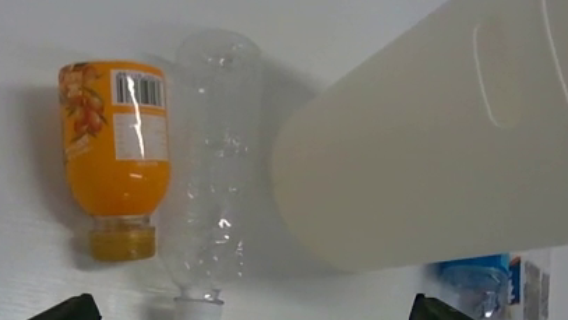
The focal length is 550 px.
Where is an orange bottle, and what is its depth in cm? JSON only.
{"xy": [112, 98], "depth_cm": 30.3}
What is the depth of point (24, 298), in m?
0.318
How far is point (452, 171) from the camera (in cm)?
31.1
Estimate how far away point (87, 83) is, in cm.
30.2
